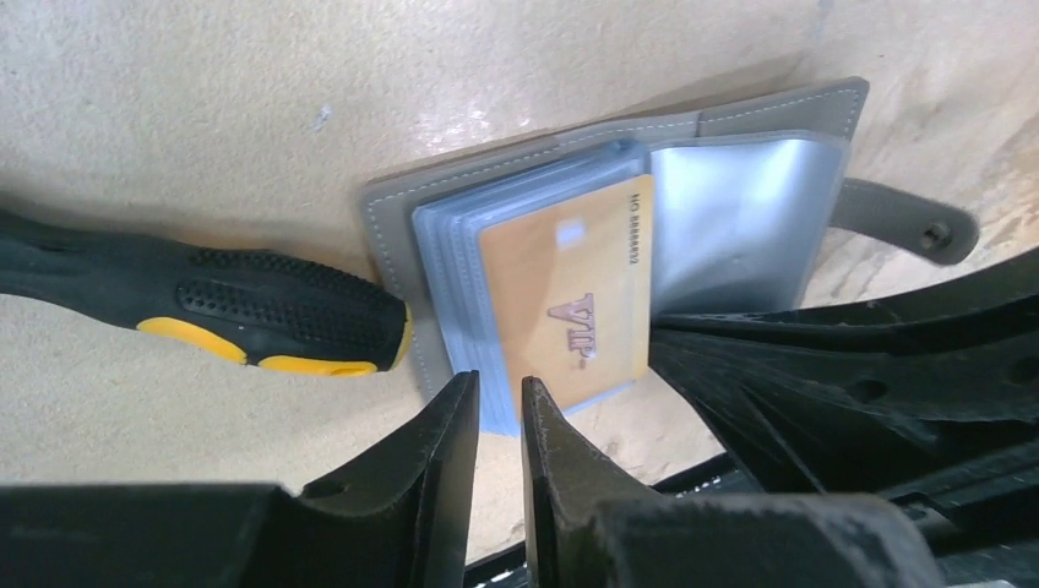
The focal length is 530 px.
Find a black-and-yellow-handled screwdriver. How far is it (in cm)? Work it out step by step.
Position in the image: (276, 311)
Edge pixels: (192, 343), (210, 248)
Span in the image = √((210 − 192)² + (343 − 248)²) = 97 px
True span ≈ 2.2 cm
Depth = focal length × true span ÷ span in the image = 530 × 2.2 ÷ 97 = 12.0 cm
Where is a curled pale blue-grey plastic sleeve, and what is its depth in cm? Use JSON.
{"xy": [748, 186], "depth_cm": 17.0}
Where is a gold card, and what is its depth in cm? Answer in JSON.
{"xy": [567, 254], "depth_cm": 15.0}
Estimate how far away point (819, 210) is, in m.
0.180
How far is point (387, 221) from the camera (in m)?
0.148
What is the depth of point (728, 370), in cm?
17.5
